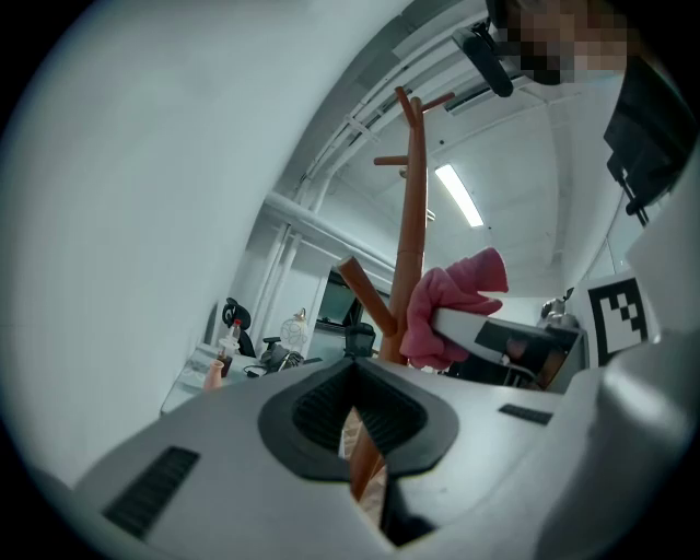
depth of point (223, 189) 37.2 centimetres.
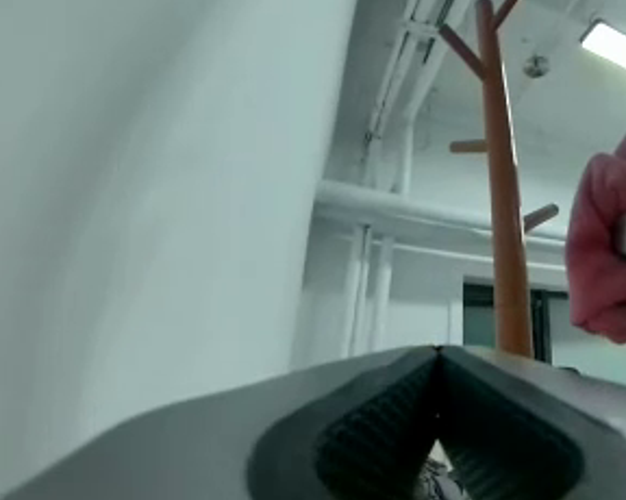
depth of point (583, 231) 12.7 centimetres.
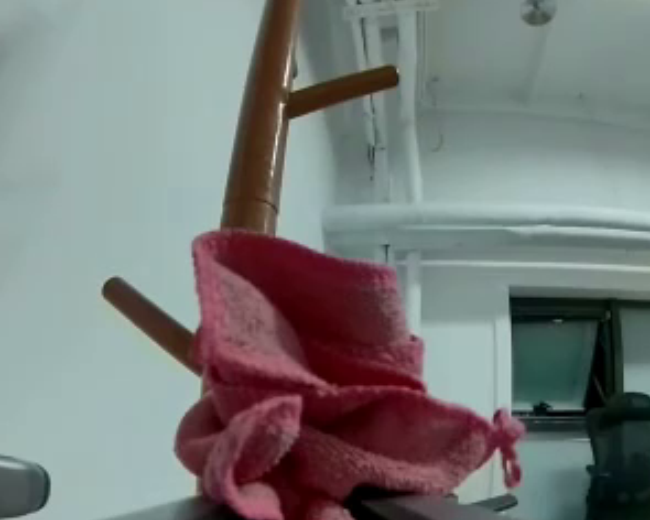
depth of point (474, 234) 171.6 centimetres.
